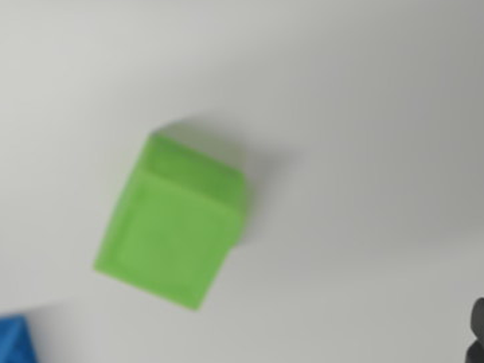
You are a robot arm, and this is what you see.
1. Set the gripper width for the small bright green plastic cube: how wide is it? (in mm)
~55 millimetres
